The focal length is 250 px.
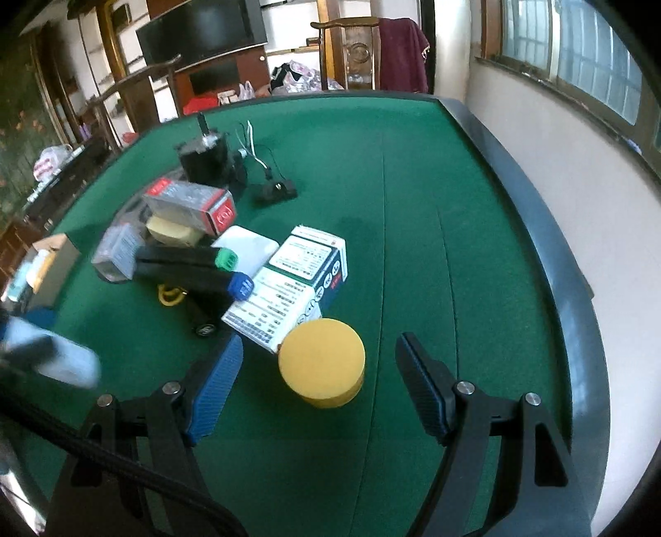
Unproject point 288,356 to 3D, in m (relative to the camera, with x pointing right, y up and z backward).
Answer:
(-0.013, -0.038, -0.111)

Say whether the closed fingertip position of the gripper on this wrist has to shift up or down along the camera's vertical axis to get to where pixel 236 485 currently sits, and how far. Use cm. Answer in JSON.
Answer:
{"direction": "down", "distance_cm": 8.0}

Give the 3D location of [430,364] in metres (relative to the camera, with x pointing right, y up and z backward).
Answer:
(0.042, -0.034, -0.083)

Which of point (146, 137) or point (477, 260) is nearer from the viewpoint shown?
point (477, 260)

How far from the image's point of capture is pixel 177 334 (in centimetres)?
15.9

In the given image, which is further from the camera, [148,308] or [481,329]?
[148,308]

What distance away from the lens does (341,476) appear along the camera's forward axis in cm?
9.9

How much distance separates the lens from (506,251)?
0.554 feet

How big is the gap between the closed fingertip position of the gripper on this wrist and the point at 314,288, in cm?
2.8

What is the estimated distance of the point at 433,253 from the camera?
0.582 feet

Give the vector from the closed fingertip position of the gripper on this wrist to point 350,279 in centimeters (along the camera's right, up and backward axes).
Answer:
(2.1, 3.2, -4.2)

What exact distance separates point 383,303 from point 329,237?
0.177 ft

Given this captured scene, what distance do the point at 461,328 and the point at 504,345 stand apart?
34mm

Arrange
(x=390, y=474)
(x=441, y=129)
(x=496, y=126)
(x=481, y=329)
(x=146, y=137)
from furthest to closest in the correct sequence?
(x=496, y=126) → (x=146, y=137) → (x=441, y=129) → (x=481, y=329) → (x=390, y=474)

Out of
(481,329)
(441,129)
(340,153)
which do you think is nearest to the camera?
(481,329)

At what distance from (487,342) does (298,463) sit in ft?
0.429

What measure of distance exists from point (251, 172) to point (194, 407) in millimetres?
271

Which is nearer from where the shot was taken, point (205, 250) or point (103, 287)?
point (205, 250)

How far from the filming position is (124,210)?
0.920 feet

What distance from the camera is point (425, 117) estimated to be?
355 mm

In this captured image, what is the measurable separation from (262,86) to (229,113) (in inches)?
67.05

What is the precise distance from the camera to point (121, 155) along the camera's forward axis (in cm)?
49.4

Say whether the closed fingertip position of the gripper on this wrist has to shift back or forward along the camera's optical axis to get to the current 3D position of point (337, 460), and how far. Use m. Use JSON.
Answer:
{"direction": "back", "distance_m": 0.025}

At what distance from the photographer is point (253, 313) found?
12.4 centimetres

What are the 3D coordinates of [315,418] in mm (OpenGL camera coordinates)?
(-2, -78, -120)

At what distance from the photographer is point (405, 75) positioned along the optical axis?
76.0 cm

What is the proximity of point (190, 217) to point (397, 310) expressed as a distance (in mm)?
171
